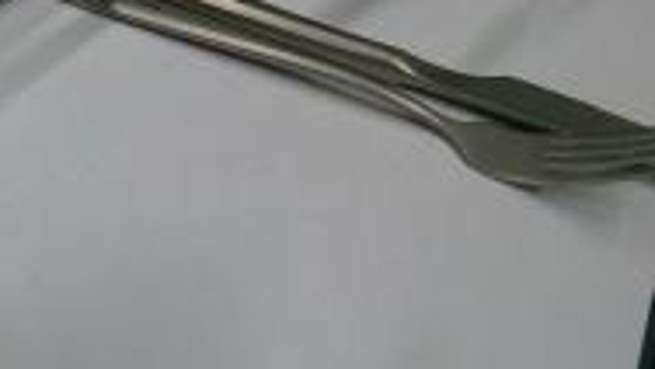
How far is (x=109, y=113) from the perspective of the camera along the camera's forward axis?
20.2 cm

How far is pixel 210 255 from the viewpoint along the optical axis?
6.85 inches

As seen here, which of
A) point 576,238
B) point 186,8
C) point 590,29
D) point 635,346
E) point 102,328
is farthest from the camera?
point 590,29

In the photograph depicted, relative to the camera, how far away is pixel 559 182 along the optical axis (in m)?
0.212

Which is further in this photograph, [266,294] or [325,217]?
[325,217]

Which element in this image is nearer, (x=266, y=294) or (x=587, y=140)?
(x=266, y=294)

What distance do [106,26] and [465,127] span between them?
11.1cm

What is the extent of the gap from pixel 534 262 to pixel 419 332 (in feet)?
0.133

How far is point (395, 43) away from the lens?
254 mm

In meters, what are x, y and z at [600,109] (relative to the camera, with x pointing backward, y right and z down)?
(-0.240, 0.078, -0.021)

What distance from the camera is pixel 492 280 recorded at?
0.619ft

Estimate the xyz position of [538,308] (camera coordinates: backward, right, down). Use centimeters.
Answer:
(-18.5, 4.8, 2.9)

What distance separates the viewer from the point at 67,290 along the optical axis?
15.8 cm

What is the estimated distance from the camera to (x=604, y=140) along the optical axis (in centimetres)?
22.6

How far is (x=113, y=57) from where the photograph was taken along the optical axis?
220 mm

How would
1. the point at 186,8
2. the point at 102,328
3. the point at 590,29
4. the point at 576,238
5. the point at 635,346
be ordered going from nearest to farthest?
the point at 102,328 < the point at 635,346 < the point at 576,238 < the point at 186,8 < the point at 590,29

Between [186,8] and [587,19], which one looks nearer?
[186,8]

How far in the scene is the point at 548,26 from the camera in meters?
0.281

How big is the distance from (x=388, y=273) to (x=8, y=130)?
0.103 m

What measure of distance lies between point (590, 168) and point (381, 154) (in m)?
0.055

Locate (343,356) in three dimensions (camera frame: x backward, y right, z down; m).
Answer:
(-0.162, 0.003, 0.037)

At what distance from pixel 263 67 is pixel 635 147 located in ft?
0.346

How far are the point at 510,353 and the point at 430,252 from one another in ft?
0.102
